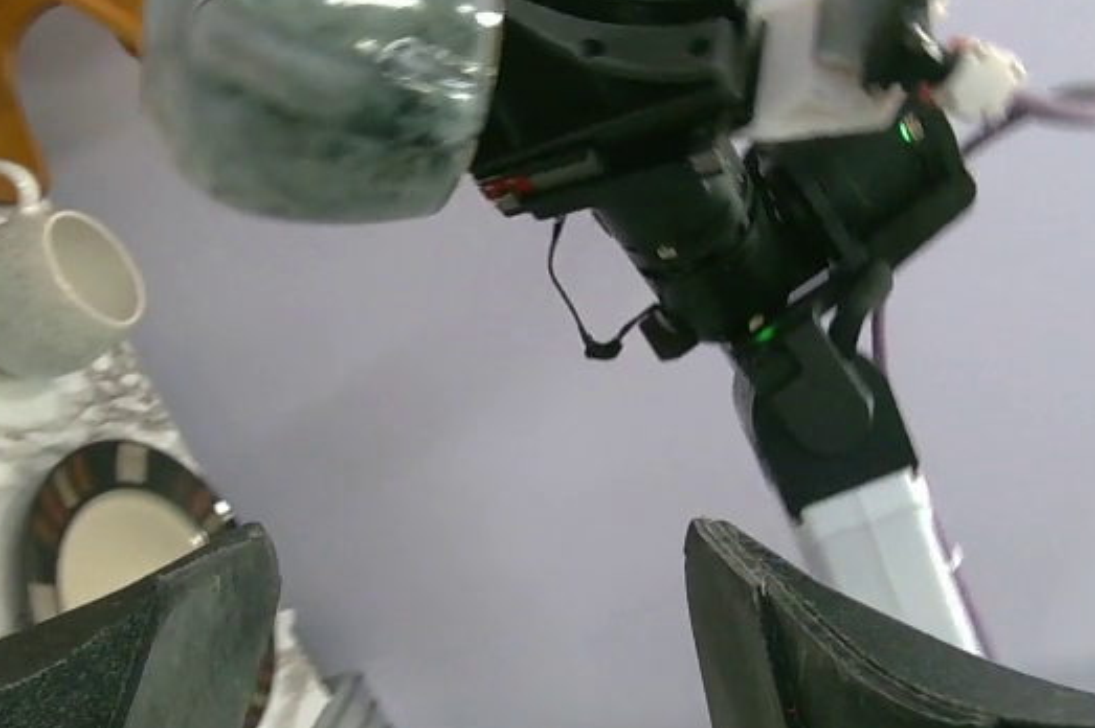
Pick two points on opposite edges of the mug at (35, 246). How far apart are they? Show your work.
Physical size ≈ 13.0 cm
Opposite edges: (4, 161), (80, 369)
Apparent size = √((80 − 4)² + (369 − 161)²) = 221 px
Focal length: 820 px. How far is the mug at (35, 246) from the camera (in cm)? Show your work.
Distance from the camera = focal length × physical size ÷ apparent size = 820 × 13.0 ÷ 221 = 48.2 cm
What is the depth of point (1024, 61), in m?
0.547
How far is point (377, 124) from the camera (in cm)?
21.0
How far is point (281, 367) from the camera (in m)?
0.687
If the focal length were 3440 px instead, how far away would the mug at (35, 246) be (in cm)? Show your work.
Distance from the camera = focal length × physical size ÷ apparent size = 3440 × 13.0 ÷ 221 = 202.4 cm
